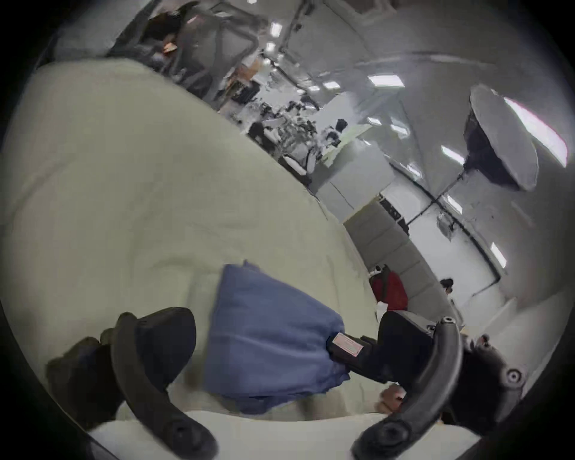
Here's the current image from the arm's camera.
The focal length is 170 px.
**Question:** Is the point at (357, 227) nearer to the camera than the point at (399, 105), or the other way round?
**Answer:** The point at (357, 227)

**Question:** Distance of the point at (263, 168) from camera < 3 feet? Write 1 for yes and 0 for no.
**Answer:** 1

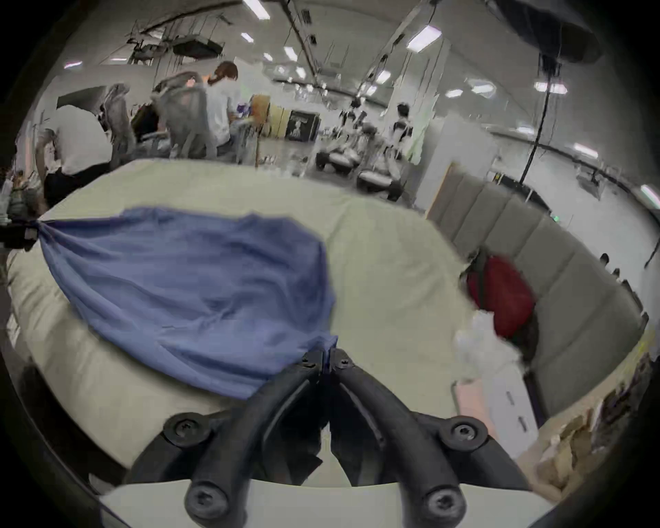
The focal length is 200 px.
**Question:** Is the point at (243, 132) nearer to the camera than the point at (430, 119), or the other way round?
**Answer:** The point at (243, 132)

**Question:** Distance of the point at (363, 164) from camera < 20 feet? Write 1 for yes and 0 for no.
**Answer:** 1

